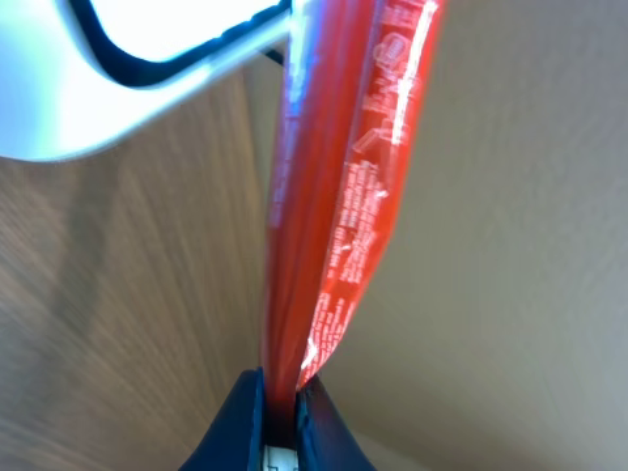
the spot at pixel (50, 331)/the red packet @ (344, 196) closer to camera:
the red packet @ (344, 196)
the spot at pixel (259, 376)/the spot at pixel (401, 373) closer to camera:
the spot at pixel (259, 376)
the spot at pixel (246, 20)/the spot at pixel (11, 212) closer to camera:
the spot at pixel (246, 20)
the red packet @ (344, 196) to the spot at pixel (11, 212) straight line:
132 mm
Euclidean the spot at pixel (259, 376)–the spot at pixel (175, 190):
169 mm
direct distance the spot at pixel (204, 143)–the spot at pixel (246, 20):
144 mm
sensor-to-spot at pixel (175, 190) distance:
231 mm
